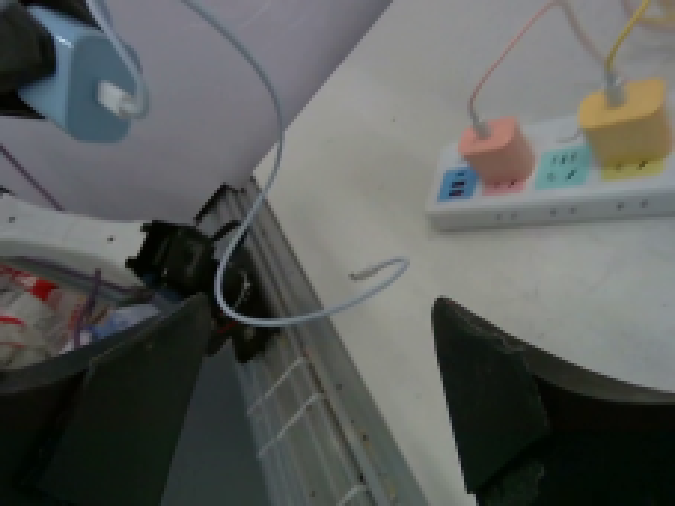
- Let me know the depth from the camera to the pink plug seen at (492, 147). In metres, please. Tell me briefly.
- Depth: 0.292 meters.
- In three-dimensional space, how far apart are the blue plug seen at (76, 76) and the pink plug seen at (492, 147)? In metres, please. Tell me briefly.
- Close to 0.250 meters.
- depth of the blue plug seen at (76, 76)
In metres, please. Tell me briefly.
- Close to 0.156 meters.
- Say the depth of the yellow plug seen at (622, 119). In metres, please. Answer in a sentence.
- The yellow plug seen at (622, 119) sits about 0.233 meters away.
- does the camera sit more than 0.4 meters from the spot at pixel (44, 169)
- yes
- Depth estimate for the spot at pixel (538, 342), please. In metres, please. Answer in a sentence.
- The depth is 0.280 meters.
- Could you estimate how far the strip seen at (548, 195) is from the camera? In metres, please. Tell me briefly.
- About 0.291 meters.
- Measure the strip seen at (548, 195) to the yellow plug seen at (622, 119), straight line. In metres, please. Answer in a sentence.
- That's roughly 0.069 meters.
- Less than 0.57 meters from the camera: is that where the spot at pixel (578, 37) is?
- yes
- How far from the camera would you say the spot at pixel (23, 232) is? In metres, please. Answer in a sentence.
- It's about 0.462 meters away.
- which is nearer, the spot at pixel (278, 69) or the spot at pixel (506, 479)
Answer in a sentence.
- It's the spot at pixel (506, 479).
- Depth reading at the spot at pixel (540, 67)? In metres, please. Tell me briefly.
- Estimated at 0.392 meters.
